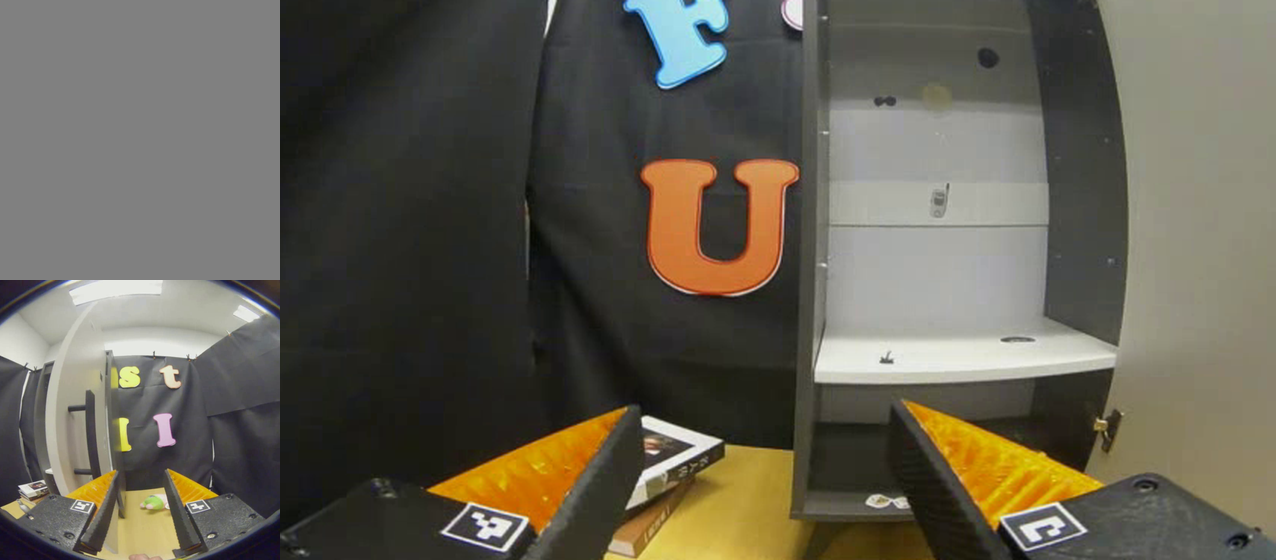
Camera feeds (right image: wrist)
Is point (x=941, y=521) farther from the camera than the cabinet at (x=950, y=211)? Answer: no
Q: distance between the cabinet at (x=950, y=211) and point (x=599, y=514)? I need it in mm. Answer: Estimated: 640 mm.
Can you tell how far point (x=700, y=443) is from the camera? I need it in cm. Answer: It's roughly 67.8 cm from the lens.
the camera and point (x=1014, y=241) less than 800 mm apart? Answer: yes
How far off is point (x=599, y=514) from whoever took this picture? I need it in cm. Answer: About 10.7 cm from the camera.
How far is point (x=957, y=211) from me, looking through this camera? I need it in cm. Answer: Looks like 64.9 cm.
